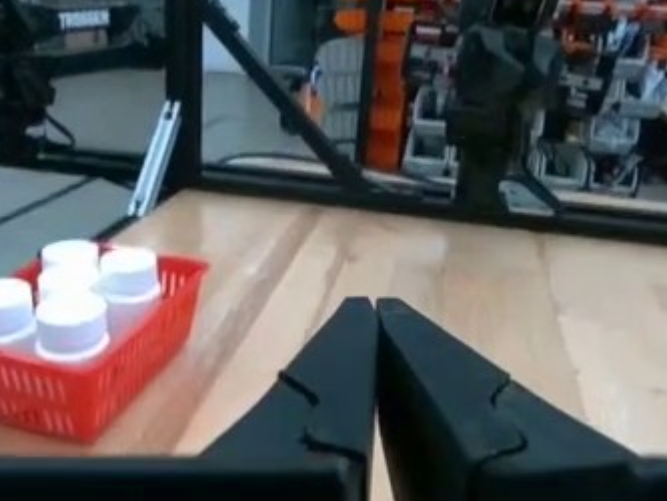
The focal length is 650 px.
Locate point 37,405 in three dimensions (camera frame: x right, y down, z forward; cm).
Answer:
(-16.1, 8.4, 34.8)

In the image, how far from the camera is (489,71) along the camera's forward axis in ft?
1.798

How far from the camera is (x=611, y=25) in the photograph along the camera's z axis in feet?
7.143

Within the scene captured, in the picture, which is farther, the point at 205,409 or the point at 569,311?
the point at 569,311

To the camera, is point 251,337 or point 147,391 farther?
point 251,337

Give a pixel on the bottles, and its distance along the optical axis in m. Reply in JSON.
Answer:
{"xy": [69, 319], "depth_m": 0.337}

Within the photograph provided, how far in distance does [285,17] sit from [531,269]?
4.294 meters

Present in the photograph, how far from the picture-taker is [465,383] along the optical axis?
0.073 meters

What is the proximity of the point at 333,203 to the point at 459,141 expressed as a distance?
16.4 cm

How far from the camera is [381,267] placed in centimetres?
61.3

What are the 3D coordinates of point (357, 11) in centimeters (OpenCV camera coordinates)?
(10.4, -105.1, 278.0)

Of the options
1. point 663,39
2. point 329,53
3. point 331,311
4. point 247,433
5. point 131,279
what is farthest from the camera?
point 329,53

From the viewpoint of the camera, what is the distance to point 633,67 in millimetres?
2195

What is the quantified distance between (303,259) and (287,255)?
18mm

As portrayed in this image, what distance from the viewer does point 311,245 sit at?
2.147 feet

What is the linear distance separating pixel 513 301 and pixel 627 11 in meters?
1.972

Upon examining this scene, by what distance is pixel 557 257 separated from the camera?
2.207ft

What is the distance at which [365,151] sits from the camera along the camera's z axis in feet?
9.735
